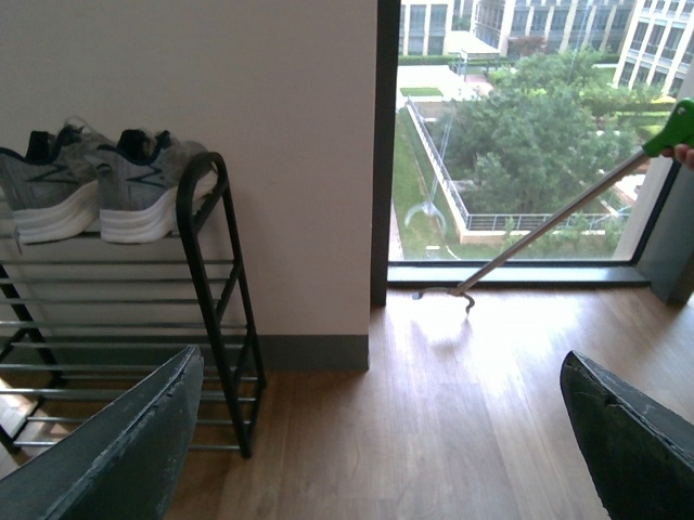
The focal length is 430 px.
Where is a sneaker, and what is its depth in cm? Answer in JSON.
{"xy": [141, 170], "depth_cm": 50.7}
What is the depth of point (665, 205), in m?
1.18
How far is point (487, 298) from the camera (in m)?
1.20
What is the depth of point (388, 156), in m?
0.96
